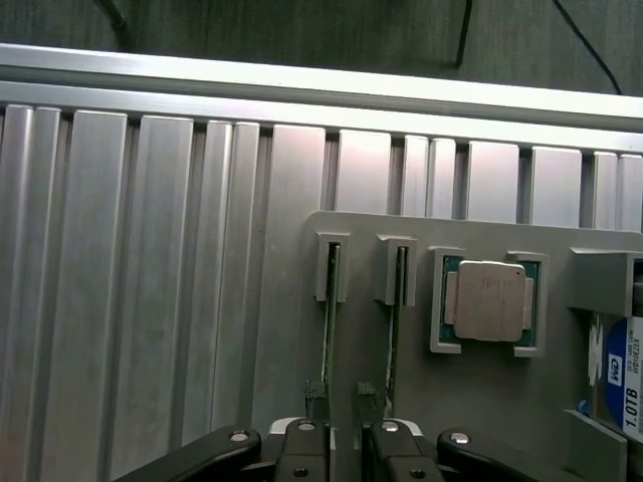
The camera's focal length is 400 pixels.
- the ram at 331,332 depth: 20.5 cm
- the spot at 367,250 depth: 23.1 cm
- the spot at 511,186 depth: 24.1 cm
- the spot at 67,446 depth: 22.8 cm
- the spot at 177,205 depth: 23.5 cm
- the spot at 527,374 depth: 23.0 cm
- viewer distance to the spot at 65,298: 23.0 cm
